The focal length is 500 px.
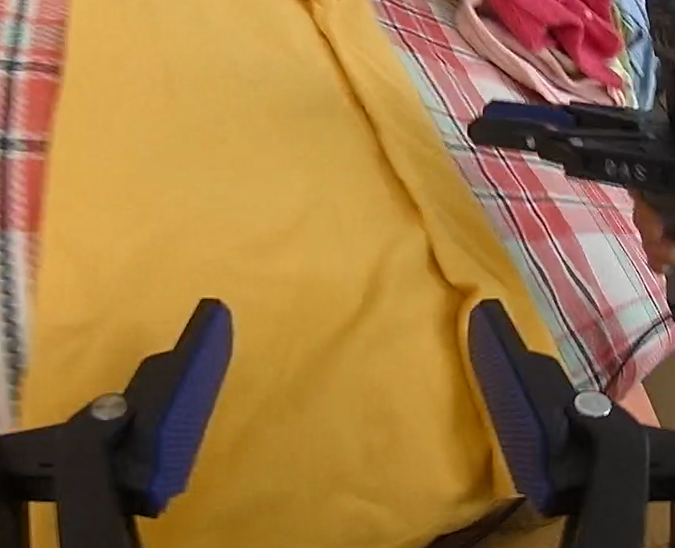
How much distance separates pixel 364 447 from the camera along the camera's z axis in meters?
0.189

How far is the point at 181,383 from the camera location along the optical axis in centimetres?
9.2

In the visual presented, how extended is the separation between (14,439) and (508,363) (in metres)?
0.098

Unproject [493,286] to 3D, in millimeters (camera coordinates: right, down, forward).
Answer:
(86, 8, 262)

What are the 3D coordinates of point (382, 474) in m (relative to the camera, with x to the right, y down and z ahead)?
(0.017, 0.082, 0.188)

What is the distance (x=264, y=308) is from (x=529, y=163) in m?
0.350

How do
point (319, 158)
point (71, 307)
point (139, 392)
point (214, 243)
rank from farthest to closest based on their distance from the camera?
point (319, 158), point (214, 243), point (71, 307), point (139, 392)

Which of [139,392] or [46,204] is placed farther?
[46,204]

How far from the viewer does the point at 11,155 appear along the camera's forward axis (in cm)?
15.6

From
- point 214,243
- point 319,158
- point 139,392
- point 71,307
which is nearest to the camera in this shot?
point 139,392

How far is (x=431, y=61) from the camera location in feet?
1.444

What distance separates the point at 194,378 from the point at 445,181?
0.230 m

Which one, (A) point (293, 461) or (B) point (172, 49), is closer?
(A) point (293, 461)

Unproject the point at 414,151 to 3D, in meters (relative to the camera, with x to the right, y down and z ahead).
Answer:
(0.047, -0.075, 0.294)

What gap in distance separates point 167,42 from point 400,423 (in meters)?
0.224

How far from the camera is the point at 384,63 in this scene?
34.3cm

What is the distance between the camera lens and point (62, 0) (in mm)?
205

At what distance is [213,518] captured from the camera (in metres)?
0.143

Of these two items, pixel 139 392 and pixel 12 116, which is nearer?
pixel 139 392

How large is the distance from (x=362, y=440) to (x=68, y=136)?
171mm

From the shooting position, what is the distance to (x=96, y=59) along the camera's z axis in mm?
201

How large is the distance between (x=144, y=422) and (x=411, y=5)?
0.539 m

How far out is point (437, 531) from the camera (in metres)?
0.194
